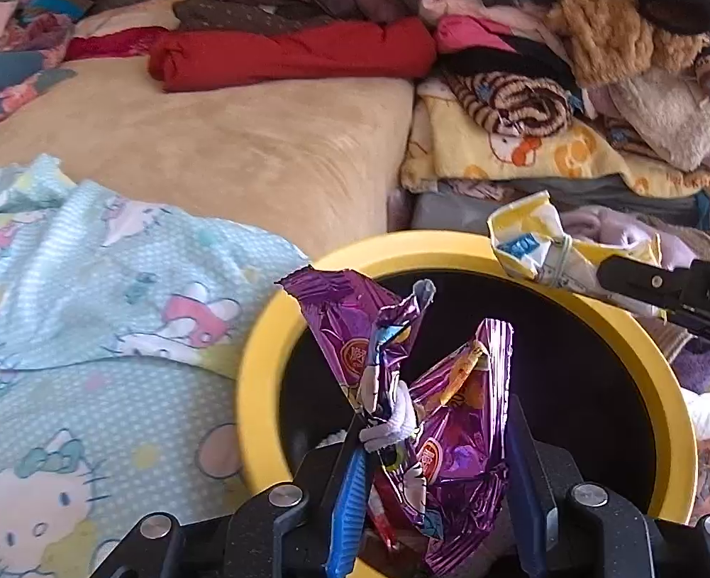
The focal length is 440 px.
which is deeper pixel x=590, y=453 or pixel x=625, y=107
It's pixel x=625, y=107.
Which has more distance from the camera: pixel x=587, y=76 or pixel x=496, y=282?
It's pixel x=587, y=76.
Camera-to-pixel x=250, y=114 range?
I'd estimate 57.1cm.
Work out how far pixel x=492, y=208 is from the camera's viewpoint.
About 79.5cm.
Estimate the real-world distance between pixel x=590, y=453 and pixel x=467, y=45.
That's roughly 73.1cm.
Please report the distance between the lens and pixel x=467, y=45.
The camera is 71.3cm from pixel x=467, y=45.
